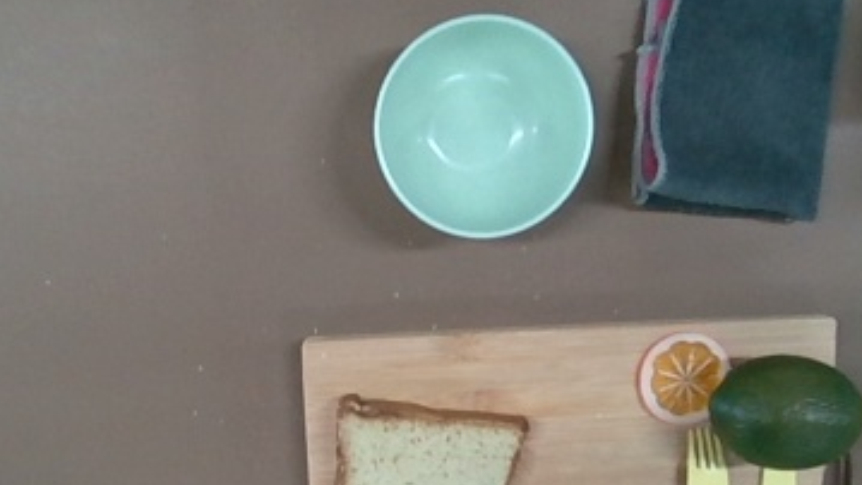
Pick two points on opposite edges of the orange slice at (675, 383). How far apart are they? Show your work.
Physical size: about 5.6 cm
Edges: (660, 418), (698, 335)
Size in pixels = sqrt((698 - 660)^2 + (418 - 335)^2) = 91 px
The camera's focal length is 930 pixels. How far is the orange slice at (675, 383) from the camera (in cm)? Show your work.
Distance = focal length * physical size / size in pixels = 930 * 5.6 / 91 = 57.2 cm
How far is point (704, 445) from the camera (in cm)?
57.5
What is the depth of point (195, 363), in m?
0.58
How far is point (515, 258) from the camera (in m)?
0.57
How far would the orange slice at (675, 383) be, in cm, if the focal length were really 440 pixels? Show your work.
Distance = focal length * physical size / size in pixels = 440 * 5.6 / 91 = 27.1 cm
